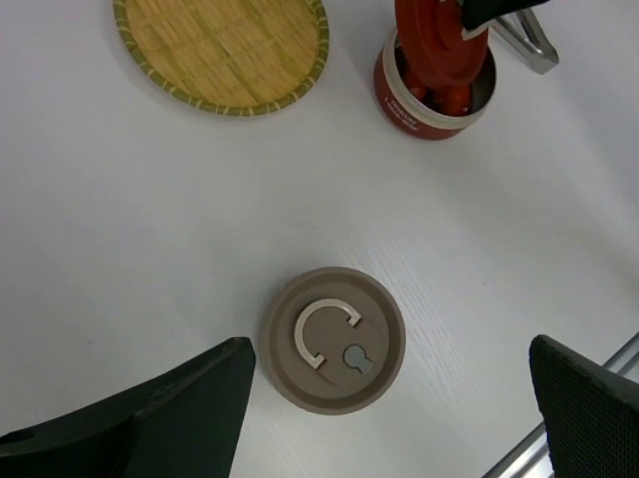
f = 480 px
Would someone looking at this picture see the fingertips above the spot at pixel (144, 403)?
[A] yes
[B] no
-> [A]
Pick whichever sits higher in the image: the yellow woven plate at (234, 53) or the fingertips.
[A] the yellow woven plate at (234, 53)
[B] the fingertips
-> [A]
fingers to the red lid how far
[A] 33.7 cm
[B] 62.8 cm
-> [A]
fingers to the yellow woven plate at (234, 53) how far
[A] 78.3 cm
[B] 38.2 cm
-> [B]
